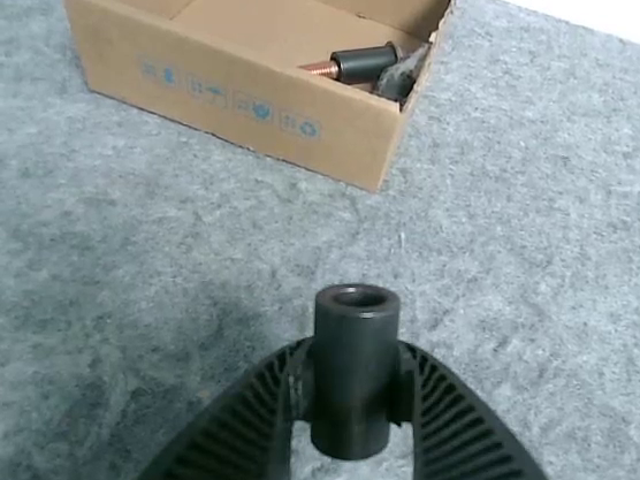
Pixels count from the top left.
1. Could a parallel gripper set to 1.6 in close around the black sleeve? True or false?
True
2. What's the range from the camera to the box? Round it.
9 in
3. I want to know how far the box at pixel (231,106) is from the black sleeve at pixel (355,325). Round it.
6 in
